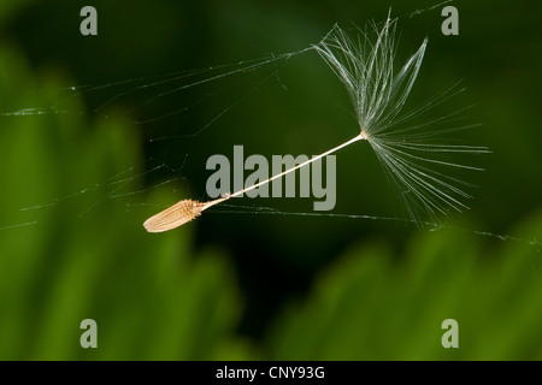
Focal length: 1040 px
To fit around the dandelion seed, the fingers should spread 1 centimeter.
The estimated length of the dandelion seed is 2 centimeters.
